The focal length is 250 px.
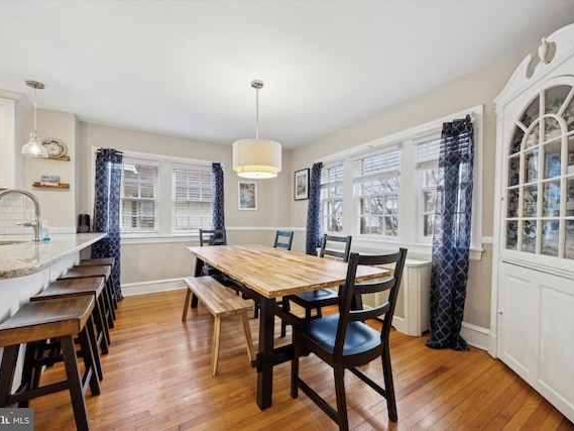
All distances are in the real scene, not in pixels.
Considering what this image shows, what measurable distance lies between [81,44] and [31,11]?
32cm

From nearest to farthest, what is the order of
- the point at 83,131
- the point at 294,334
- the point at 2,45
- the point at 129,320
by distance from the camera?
the point at 294,334 < the point at 2,45 < the point at 129,320 < the point at 83,131

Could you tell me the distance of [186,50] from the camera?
6.77ft

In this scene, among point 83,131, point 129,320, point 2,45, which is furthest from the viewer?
point 83,131

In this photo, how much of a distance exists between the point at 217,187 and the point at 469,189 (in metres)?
3.54

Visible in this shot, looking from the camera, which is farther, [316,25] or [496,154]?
[496,154]

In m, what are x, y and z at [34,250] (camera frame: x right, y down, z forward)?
(-1.53, 0.21, 1.54)

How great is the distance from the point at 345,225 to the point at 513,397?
8.00 feet

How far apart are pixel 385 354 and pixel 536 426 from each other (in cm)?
92

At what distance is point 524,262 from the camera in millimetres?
1851

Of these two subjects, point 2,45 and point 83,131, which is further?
point 83,131

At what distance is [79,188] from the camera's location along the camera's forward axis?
3538 mm

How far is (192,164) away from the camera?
4360mm

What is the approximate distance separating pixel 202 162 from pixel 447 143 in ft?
11.8

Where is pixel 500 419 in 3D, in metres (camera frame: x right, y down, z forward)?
(1.25, 1.19, 1.49)

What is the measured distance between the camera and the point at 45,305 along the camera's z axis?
1.44 metres

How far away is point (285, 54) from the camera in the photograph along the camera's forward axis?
2.10 m

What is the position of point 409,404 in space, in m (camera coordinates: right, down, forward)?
(0.77, 1.19, 1.61)

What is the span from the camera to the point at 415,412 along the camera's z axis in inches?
60.6

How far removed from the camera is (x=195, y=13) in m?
1.69

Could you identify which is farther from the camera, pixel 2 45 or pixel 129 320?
pixel 129 320

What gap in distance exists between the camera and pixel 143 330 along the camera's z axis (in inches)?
103

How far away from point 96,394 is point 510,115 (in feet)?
11.8
